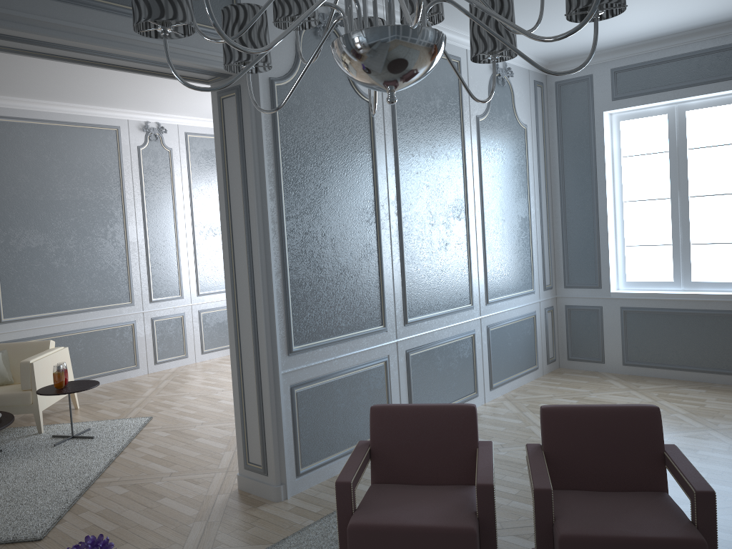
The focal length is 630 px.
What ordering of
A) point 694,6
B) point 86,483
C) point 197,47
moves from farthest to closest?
point 694,6 > point 86,483 > point 197,47

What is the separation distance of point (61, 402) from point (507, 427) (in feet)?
12.9

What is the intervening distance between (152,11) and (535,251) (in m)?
4.70

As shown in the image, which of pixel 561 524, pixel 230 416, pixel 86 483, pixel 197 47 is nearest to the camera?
pixel 561 524

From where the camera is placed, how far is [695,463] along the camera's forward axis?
135 inches

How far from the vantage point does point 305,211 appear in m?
3.43

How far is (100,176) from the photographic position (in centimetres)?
632

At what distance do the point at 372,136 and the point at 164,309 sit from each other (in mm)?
3923

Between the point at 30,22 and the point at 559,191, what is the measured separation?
4483mm

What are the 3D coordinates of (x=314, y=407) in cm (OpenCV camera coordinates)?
(-28, 78, 346)

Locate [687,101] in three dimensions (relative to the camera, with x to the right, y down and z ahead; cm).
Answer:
(260, -131, 512)

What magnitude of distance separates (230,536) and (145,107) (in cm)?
477

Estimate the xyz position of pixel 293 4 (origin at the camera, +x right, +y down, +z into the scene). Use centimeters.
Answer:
(-18, -65, 160)

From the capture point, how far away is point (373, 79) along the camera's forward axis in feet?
4.10

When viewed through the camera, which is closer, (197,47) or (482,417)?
(197,47)

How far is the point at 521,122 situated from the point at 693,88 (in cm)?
131

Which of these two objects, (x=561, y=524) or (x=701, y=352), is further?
(x=701, y=352)

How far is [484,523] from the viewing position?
7.27ft

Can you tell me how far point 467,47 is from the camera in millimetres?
4687

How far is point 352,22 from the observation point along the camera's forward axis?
1240 mm

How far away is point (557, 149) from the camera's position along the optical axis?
5.68m

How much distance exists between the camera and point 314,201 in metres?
3.49
